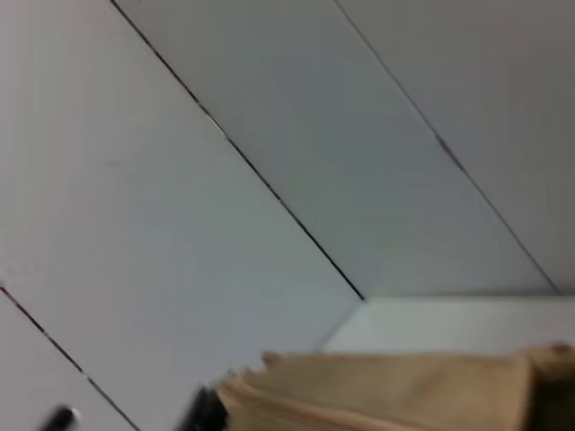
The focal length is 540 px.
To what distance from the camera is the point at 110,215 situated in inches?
32.77

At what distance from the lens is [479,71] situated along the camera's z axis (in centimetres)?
52.8

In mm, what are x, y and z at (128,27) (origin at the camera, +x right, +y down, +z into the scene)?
(-263, -304, 879)

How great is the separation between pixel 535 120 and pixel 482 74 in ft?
0.221

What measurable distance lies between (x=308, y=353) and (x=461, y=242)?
355 mm

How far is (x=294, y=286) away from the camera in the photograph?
0.930 meters

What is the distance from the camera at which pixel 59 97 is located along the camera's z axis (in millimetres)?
826

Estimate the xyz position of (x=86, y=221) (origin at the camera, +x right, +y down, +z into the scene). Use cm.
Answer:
(-30.9, 0.7, 81.9)

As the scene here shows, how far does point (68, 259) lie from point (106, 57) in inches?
12.59

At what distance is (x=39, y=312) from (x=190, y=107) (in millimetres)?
390

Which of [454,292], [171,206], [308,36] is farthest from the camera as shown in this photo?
[171,206]

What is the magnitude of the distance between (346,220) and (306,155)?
120 millimetres

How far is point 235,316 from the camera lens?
886 millimetres

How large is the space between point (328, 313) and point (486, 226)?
374mm

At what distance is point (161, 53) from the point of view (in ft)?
2.944

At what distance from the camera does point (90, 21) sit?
856 millimetres

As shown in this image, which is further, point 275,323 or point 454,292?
point 275,323

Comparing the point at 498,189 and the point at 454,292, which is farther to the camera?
the point at 454,292

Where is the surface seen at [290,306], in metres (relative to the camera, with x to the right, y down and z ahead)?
(-0.005, 0.153, 0.923)

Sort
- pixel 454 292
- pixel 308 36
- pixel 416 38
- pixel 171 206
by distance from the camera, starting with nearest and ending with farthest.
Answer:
1. pixel 416 38
2. pixel 308 36
3. pixel 454 292
4. pixel 171 206

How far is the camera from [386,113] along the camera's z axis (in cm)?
64.5

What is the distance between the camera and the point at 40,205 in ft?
2.618

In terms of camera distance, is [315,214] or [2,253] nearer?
[2,253]
